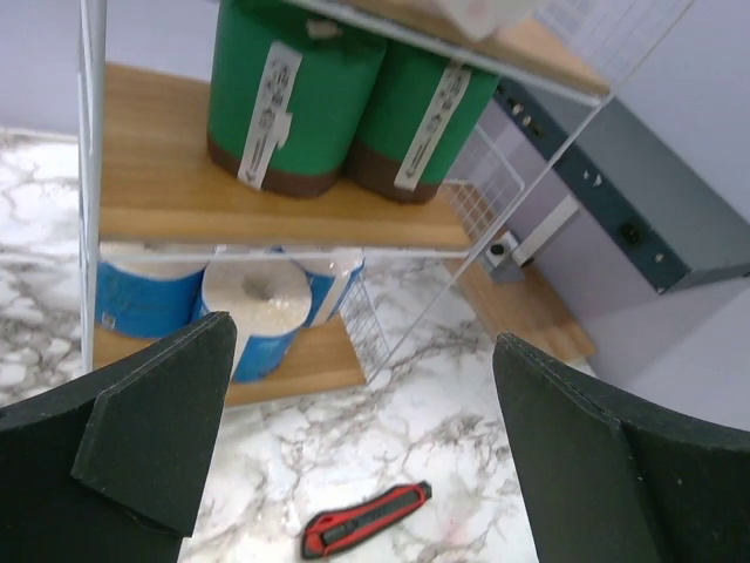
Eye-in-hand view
1. Distance the end effector must still advance to come level with the dotted paper towel roll located at (332, 276)?
Close to 256mm.
2. Sideways adjustment for the dotted paper towel roll located at (332, 276)?
Roughly 44mm left for the dotted paper towel roll located at (332, 276).
3. is the gripper right of the red-and-black utility knife
Yep.
4. The red-and-black utility knife — how far ahead of the fingertips along the approach axis?
About 18mm along the axis.
